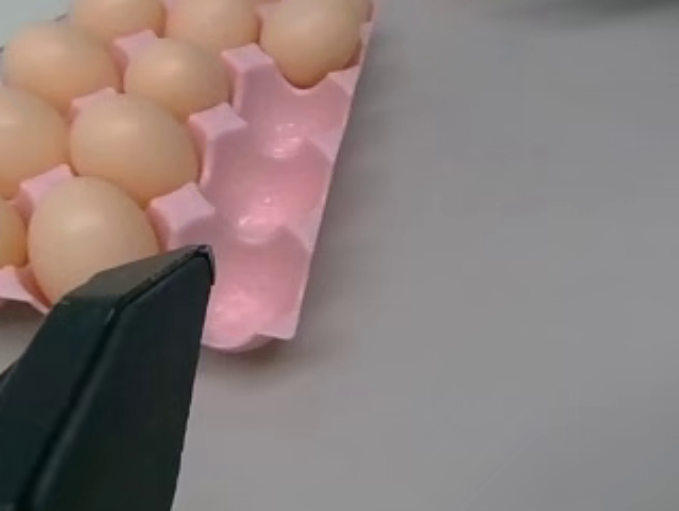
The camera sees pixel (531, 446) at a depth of 25 cm.
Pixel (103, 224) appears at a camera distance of 27 cm.
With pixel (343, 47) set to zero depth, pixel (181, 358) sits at -26 cm.
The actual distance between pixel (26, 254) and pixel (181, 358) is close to 20 cm.
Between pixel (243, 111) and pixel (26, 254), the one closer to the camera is pixel (26, 254).
